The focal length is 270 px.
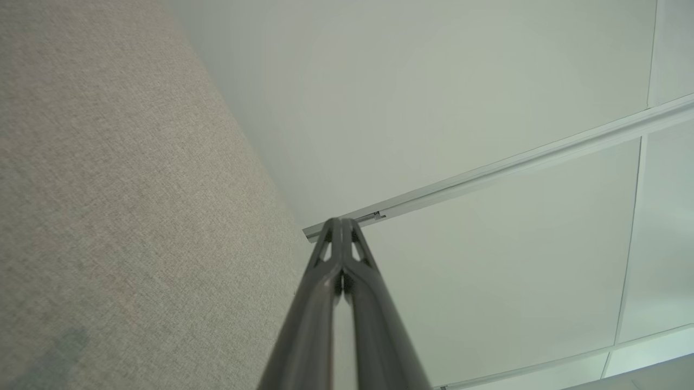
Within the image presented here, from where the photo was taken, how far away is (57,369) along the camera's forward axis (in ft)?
0.373

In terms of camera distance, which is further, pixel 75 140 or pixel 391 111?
pixel 391 111

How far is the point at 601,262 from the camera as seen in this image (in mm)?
899

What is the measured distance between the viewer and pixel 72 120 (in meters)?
0.157

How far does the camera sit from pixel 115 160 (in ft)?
0.576

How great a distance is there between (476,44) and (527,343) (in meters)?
1.178

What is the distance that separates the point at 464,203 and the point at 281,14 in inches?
26.69

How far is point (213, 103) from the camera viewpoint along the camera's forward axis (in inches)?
13.61

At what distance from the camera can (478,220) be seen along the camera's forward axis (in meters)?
0.822

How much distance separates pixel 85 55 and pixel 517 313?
4.265 ft

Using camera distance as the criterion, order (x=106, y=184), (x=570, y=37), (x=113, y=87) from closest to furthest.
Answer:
(x=106, y=184) < (x=113, y=87) < (x=570, y=37)

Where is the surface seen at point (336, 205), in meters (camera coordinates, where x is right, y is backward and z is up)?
(-0.031, -0.788, 0.004)

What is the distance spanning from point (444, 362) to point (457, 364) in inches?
2.50

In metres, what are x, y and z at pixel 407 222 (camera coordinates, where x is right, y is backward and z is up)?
(0.186, -0.828, -0.050)

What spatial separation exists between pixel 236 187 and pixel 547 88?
0.744 m

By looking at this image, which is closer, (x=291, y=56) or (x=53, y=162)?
(x=53, y=162)

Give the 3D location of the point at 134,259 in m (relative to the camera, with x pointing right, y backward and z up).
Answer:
(-0.135, -0.165, -0.034)

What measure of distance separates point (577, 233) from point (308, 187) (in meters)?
0.871

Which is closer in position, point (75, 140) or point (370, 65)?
point (75, 140)

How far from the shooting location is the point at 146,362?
5.93 inches

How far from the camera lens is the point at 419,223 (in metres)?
0.830

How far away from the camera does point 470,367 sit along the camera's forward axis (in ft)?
3.858

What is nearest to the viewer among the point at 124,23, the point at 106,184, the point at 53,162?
the point at 53,162
